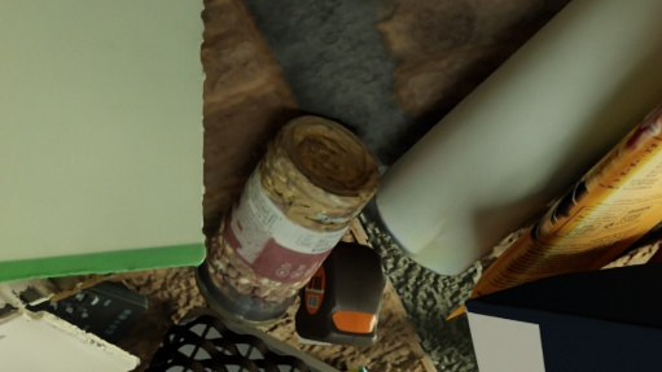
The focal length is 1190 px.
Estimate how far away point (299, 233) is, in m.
0.574
